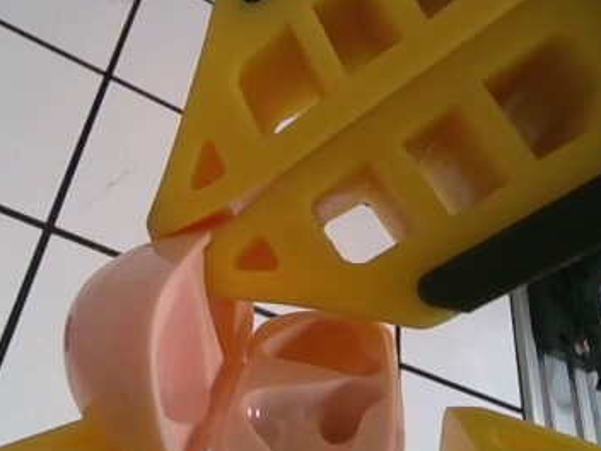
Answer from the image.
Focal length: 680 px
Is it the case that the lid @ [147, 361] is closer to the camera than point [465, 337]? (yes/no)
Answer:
Yes.
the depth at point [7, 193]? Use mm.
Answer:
Roughly 296 mm.
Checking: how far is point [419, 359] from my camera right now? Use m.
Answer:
Roughly 0.392 m.
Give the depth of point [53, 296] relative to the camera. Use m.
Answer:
Roughly 0.287 m.
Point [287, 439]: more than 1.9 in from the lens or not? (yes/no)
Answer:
Yes.
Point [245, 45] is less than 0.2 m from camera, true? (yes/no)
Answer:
Yes.
